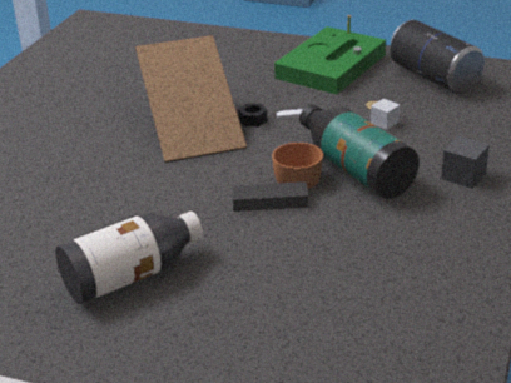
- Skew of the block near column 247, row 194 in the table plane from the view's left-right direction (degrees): 2 deg
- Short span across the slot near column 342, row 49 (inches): 0.7 inches
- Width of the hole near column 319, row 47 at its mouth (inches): 1.2 inches
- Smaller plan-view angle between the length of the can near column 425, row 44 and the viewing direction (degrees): 33 deg
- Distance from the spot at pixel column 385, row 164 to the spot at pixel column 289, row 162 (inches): 5.2 inches
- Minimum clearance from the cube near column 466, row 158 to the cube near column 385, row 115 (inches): 4.4 inches
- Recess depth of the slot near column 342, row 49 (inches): 0.4 inches
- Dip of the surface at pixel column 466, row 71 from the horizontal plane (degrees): 90 deg
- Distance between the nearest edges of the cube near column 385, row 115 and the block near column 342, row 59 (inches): 3.3 inches
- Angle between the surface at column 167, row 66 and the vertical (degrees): 60 deg
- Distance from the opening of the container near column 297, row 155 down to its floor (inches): 1.1 inches
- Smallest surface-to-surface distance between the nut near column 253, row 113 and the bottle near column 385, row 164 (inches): 2.5 inches
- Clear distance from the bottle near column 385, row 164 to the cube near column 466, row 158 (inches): 1.3 inches
